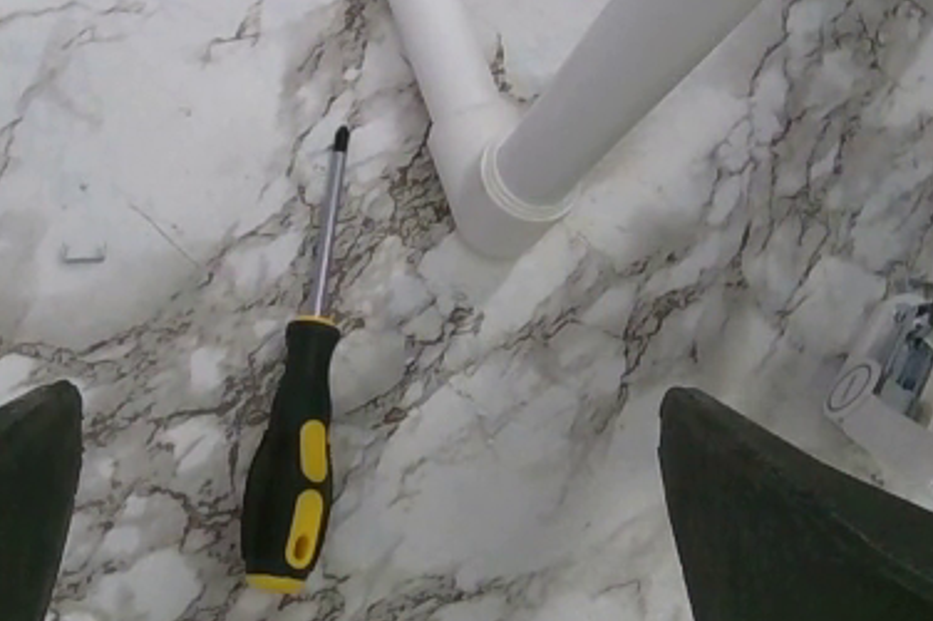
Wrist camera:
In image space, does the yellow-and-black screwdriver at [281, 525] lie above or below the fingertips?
The yellow-and-black screwdriver at [281, 525] appears below the fingertips in the shot.
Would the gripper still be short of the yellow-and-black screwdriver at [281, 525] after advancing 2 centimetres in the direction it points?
yes
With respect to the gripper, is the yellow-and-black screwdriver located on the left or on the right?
The yellow-and-black screwdriver is positioned to the gripper's left.
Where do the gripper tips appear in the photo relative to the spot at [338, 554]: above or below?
In the photo, the gripper tips are above the spot at [338, 554].
